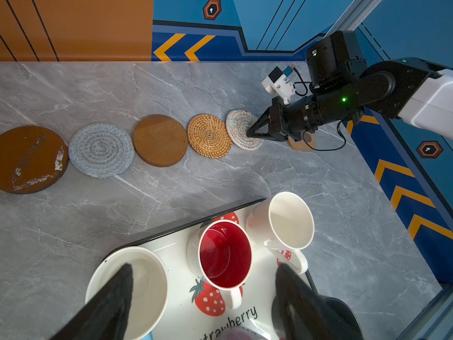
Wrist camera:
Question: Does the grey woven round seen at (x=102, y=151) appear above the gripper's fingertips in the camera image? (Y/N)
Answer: Y

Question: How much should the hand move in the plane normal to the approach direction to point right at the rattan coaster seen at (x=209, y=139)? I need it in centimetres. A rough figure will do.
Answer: right 1cm, then down 5cm

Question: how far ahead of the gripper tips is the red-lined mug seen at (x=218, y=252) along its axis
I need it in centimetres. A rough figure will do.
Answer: 18cm

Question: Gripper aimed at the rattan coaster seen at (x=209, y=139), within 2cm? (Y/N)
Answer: N

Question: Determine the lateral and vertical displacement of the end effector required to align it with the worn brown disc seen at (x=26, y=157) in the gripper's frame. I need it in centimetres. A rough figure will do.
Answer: left 28cm, then down 4cm

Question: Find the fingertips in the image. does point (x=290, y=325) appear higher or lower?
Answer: lower

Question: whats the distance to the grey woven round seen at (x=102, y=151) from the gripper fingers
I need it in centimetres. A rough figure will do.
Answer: 32cm

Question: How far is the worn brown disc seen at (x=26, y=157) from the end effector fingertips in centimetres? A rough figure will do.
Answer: 36cm

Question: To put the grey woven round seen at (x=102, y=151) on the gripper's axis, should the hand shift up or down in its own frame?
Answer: down

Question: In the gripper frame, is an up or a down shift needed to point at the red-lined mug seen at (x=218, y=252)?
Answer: down

